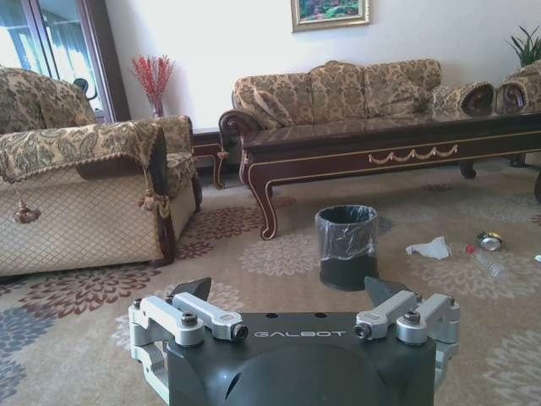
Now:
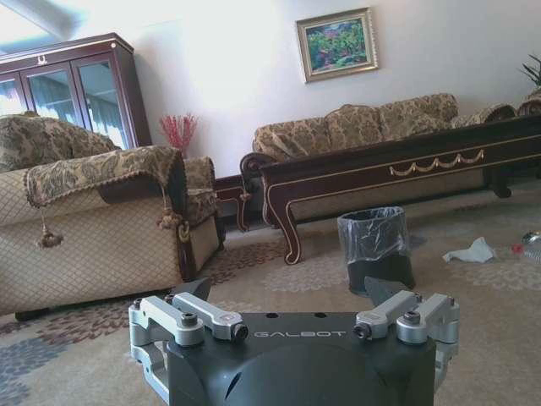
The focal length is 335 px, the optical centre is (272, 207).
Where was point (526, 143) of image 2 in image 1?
[496, 141]
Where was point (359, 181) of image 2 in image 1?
[338, 166]
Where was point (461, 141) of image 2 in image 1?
[439, 135]
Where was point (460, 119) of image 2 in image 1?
[441, 91]
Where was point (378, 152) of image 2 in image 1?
[359, 140]
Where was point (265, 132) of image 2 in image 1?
[245, 84]
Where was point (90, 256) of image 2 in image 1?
[69, 228]
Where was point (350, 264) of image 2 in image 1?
[324, 260]
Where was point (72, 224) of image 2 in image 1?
[48, 195]
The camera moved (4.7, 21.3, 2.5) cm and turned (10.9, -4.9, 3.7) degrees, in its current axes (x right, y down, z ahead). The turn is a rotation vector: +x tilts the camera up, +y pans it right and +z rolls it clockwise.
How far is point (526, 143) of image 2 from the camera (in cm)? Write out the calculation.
In image 1: (496, 141)
Lens distortion: small
With the camera's turn undone = (496, 141) rotated by (-10.9, 4.9, -3.7) degrees = (531, 188)
Disparity in y = 188 - 143 = 45 px
Pixels from centre = 188 - 207 = -19 px
Depth = (focal length * move down - pixels from centre * move ahead) / disparity = (335 * 21.3 - (-19) * 2.5) / 45 = (7135.5 - (-47.5)) / 45 = 7183 / 45 = 159.6 cm
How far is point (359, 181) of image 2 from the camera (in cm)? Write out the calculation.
In image 1: (338, 166)
Lens distortion: small
With the camera's turn undone = (338, 166) rotated by (-10.9, 4.9, -3.7) degrees = (367, 225)
Disparity in y = 225 - 181 = 44 px
Pixels from centre = 225 - 207 = 18 px
Depth = (focal length * move down - pixels from centre * move ahead) / disparity = (335 * 21.3 - 18 * 2.5) / 44 = (7135.5 - 45) / 44 = 7090.5 / 44 = 161.1 cm
